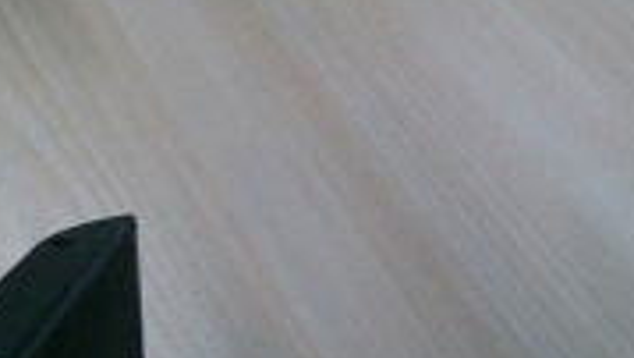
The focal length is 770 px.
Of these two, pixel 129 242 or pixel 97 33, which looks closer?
pixel 129 242

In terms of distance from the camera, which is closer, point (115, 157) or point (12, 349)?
point (12, 349)

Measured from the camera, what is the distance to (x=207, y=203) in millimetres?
160

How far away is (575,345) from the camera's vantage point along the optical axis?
0.139 m

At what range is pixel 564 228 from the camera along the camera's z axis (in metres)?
0.151

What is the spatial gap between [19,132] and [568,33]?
126 mm

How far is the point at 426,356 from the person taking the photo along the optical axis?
140 millimetres

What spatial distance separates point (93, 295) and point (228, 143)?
8.8 cm

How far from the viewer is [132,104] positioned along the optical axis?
0.175m

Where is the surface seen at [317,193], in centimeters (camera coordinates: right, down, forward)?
(0.0, 0.3, 15.9)

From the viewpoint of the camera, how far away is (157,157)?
0.547ft

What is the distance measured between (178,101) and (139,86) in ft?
0.034

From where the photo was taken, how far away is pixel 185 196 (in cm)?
16.1

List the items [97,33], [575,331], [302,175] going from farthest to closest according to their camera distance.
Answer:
[97,33], [302,175], [575,331]

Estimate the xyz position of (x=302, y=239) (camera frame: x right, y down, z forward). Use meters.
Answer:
(-0.003, 0.012, 0.154)

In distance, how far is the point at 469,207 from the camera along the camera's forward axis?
15.5cm

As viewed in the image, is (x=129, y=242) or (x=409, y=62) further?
(x=409, y=62)

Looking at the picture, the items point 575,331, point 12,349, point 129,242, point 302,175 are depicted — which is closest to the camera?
point 12,349

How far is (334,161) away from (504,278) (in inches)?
1.68

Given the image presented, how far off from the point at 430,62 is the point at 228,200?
0.056 m

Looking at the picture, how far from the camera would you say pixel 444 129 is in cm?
16.5

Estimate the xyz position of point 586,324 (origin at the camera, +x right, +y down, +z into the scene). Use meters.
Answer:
(0.050, 0.027, 0.141)

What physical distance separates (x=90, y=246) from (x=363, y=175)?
0.270 ft
